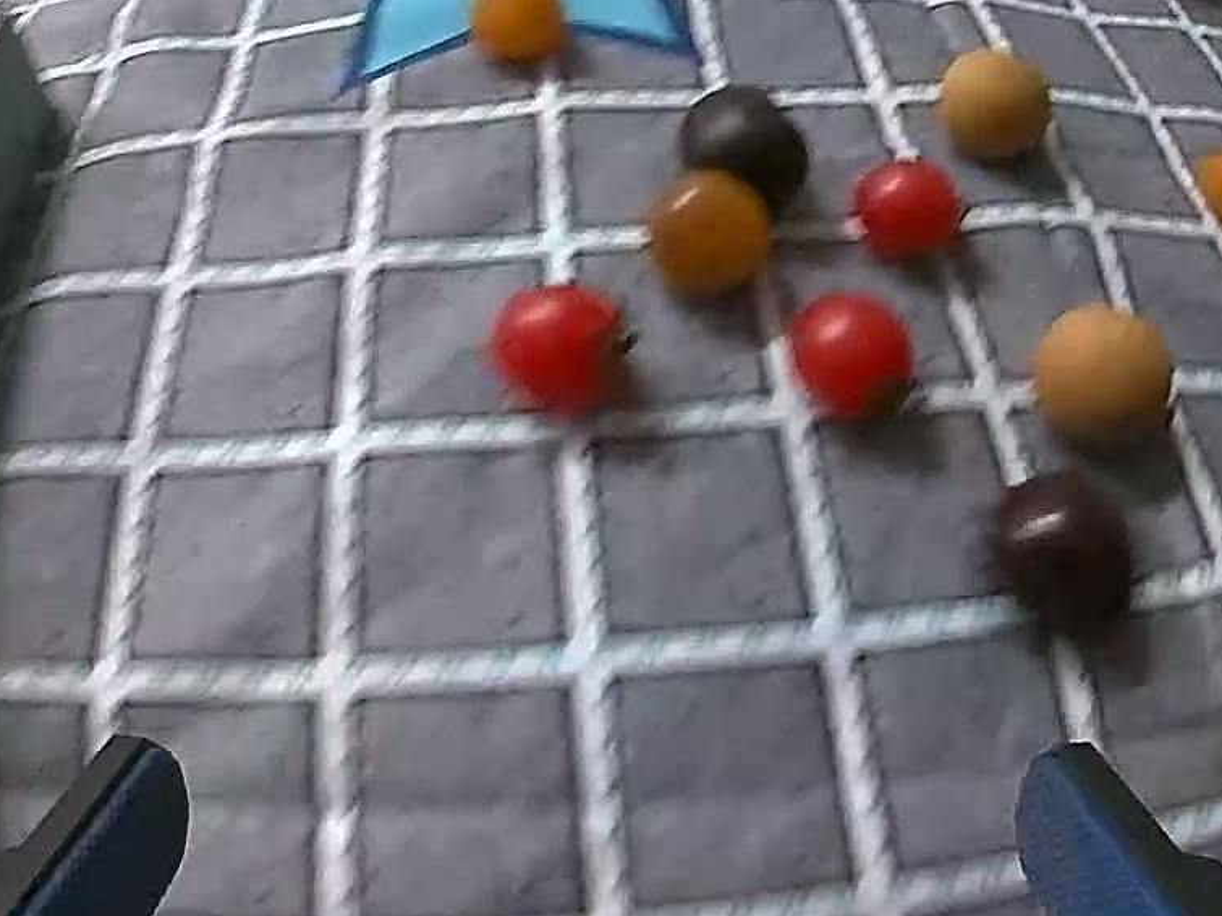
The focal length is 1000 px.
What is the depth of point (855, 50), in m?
0.228
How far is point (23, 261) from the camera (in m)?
0.195
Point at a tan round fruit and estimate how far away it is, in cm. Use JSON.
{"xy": [1103, 371], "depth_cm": 15.7}
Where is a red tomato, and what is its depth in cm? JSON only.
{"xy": [850, 342], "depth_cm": 16.2}
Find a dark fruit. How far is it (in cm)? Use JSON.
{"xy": [734, 130], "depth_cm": 18.6}
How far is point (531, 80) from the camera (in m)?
0.222
